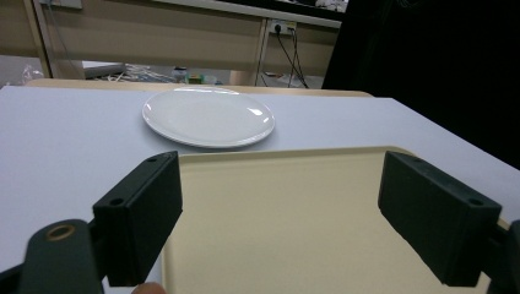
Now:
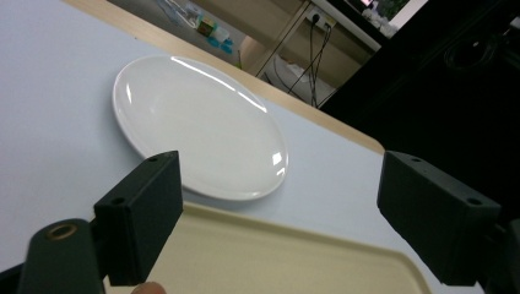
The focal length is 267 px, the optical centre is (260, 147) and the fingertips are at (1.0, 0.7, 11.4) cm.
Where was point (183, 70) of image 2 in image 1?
[183, 93]
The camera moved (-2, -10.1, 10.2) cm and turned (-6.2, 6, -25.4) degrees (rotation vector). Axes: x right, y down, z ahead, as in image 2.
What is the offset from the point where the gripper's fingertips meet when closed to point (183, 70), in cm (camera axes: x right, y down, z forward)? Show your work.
Match in image 1: (183, 93)
Lens distortion: small
Without the rotation = (183, 93) rotated by (6.2, -6, 25.4) degrees = (189, 24)
Shift in y = 24 - 70 = -46 px
Pixels from centre = 24 - 147 = -123 px
Depth = (focal length * move down - pixels from centre * move ahead) / shift = (267 * (-10.1) - (-123) * 10.2) / (-46) = (-2696.7 - (-1254.6)) / (-46) = -1442.1 / (-46) = 31.3 cm
Right of the camera = (x - centre x) * depth / focal length = (183 - 260) * 31.3 / 267 = -9.0 cm
Down from the camera = (y - centre y) * depth / focal length = (70 - 147) * 31.3 / 267 = -9.0 cm
From the fingertips = (right, down, depth) - fingertips = (-9.0, -9.0, 31.3) - (1.0, 0.7, 11.4) = (-10.0, -9.7, 19.9) cm
Between the fingers? no
